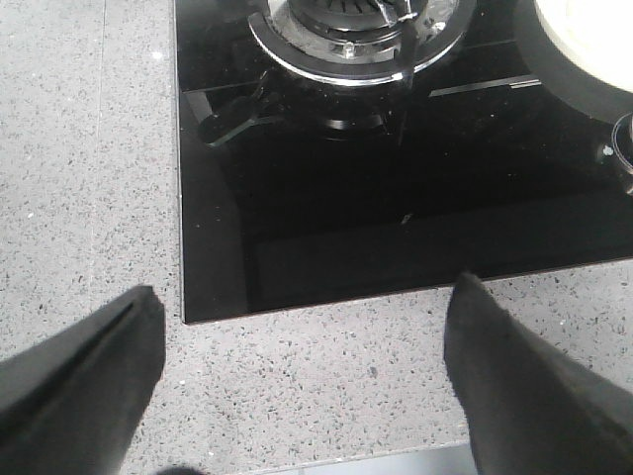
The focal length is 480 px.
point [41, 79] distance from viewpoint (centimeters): 39.0
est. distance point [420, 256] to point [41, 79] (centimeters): 32.7
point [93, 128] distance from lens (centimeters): 36.7
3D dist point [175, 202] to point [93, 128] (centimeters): 9.5
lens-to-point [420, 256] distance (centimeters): 30.5
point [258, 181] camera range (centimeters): 33.5
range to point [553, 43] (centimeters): 36.5
